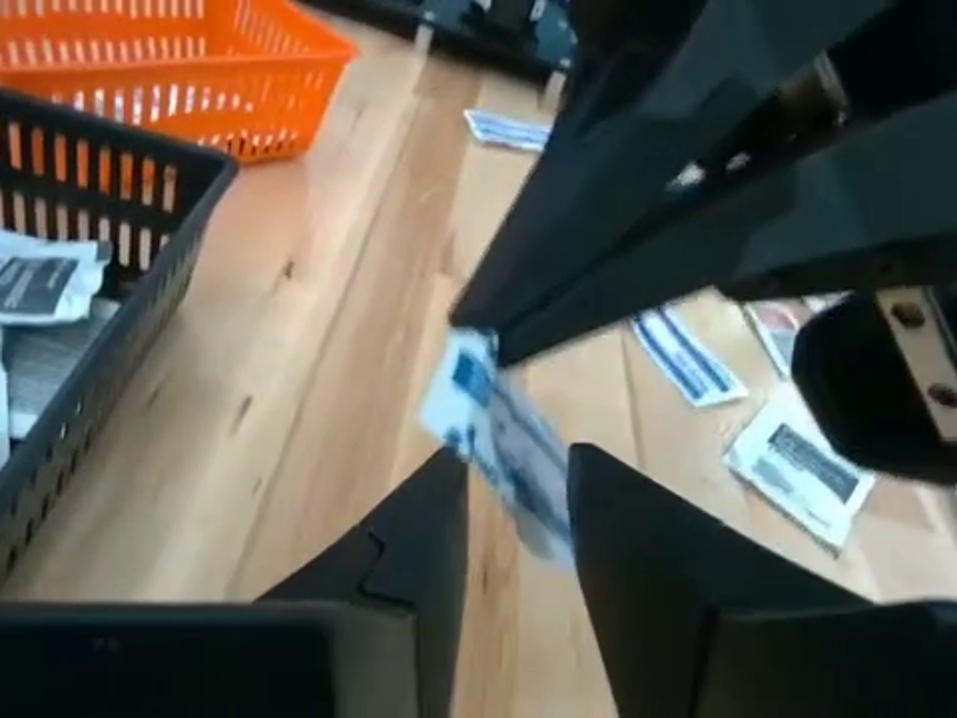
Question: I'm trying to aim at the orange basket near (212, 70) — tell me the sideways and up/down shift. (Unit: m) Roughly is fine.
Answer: left by 0.11 / up by 0.08

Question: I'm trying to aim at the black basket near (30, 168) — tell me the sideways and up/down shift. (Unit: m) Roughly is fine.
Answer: left by 0.15 / up by 0.04

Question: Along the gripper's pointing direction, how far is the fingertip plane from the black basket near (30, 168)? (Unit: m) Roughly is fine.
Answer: 0.12

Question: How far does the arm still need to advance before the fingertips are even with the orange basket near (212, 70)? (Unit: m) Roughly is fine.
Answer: 0.18

